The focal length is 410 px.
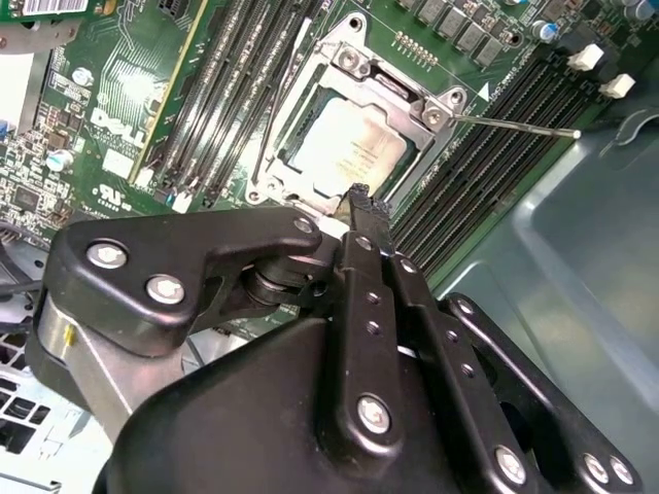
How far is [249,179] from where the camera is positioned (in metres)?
0.21

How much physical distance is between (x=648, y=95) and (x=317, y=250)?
16.5 centimetres

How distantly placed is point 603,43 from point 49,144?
257mm

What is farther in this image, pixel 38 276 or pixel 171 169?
pixel 38 276

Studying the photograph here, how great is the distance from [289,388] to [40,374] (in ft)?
0.17

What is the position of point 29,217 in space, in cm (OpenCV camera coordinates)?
(-16.3, -1.5, 22.0)

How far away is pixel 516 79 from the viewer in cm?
18.1

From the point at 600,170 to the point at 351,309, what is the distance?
6.26 inches

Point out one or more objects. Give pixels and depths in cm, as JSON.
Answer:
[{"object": "cpu", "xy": [351, 155], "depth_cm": 19.3}]

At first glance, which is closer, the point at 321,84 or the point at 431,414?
the point at 431,414

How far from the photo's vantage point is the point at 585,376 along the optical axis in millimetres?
141

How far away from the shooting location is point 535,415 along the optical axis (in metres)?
0.09

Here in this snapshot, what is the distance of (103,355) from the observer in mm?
67

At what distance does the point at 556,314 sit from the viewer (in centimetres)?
16.4

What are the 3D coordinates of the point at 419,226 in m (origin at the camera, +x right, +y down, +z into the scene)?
(0.049, -0.010, 0.220)

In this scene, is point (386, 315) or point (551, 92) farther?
point (551, 92)

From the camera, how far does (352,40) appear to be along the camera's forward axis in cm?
17.3

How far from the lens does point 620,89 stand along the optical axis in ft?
0.55
